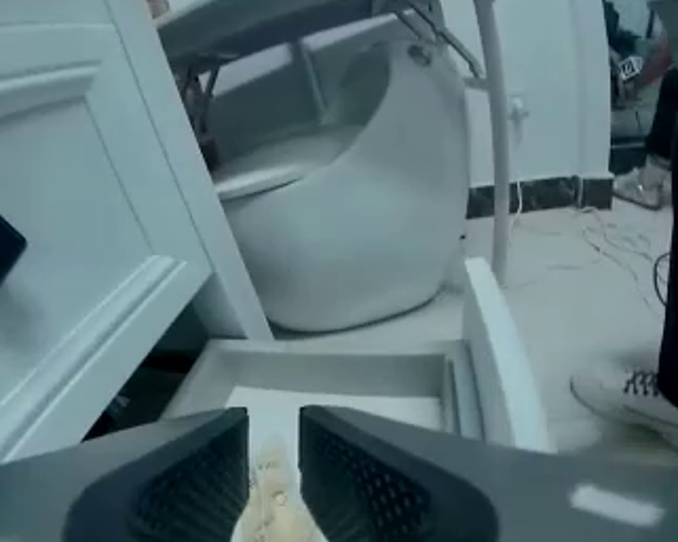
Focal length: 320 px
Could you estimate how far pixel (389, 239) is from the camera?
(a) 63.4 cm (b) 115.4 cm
(a) 63.4 cm
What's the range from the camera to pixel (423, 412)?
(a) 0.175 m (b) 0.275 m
(b) 0.275 m
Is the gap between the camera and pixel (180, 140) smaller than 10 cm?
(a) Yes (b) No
(b) No
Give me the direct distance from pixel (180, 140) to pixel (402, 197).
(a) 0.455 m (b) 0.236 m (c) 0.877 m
(a) 0.455 m
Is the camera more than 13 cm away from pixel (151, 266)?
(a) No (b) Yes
(b) Yes
